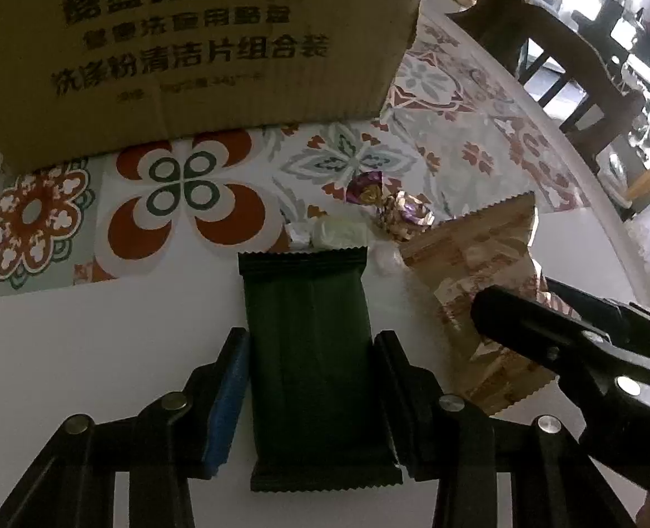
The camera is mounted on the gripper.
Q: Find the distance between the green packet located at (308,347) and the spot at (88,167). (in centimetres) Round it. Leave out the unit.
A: 15
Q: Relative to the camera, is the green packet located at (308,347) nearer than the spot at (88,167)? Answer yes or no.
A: Yes
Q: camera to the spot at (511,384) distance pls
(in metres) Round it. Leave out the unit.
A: 0.12
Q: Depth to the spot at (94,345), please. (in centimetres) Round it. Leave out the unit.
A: 11
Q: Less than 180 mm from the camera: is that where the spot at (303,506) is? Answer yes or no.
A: Yes
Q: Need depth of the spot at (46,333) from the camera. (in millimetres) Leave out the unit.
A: 109
